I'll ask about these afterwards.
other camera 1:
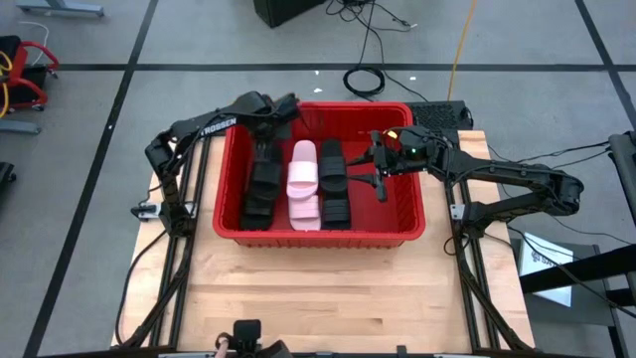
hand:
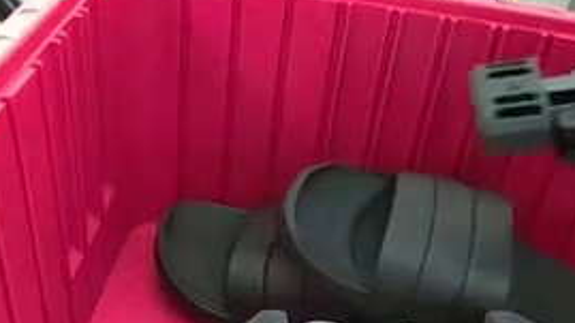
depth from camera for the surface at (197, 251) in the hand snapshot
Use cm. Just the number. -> 46.7
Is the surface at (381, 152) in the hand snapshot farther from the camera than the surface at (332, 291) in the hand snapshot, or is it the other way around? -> surface at (381, 152) in the hand snapshot
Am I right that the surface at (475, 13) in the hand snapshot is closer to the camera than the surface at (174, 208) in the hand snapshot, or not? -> Yep
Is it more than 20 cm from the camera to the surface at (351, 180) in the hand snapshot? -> Yep
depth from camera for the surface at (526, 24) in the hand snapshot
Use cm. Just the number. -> 40.5
